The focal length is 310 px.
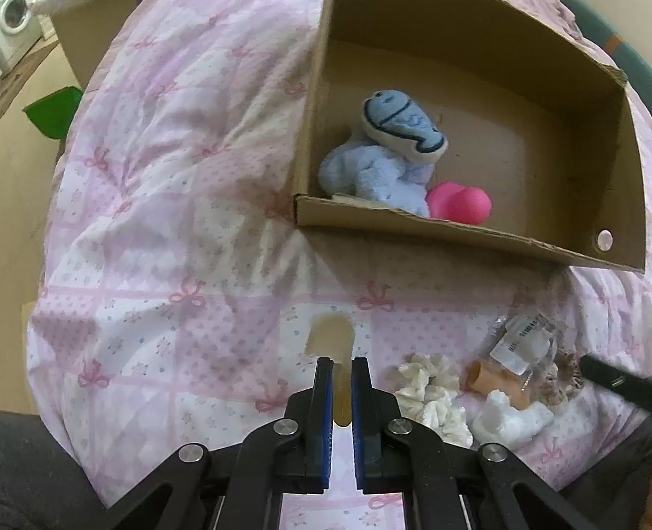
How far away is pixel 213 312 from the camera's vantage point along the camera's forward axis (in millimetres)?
181

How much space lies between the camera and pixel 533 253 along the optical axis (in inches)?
7.03

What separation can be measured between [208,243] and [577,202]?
341 millimetres

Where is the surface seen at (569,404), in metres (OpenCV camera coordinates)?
(0.200, 0.112, 0.174)

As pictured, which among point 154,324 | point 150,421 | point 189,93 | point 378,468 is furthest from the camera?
point 189,93

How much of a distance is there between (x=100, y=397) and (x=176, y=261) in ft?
0.348

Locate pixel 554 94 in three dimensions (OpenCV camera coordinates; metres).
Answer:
(0.227, -0.180, 0.212)

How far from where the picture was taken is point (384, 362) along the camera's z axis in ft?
0.605

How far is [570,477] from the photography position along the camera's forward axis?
0.144 m

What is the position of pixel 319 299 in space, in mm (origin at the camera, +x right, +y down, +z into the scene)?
(-4, 21, 192)

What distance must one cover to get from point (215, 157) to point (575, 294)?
33.7 cm

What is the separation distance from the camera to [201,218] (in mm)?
191

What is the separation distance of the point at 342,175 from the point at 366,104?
5.2 cm

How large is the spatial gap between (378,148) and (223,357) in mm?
161

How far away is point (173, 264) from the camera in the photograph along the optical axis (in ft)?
0.611

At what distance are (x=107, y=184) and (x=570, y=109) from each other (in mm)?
458

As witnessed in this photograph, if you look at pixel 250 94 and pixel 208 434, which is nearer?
pixel 208 434

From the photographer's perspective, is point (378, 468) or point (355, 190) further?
point (355, 190)

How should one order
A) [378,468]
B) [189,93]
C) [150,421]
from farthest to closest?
1. [189,93]
2. [150,421]
3. [378,468]

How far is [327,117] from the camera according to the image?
222 mm

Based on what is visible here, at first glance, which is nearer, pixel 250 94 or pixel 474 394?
pixel 474 394

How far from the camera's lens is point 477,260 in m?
0.218

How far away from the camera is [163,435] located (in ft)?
0.470
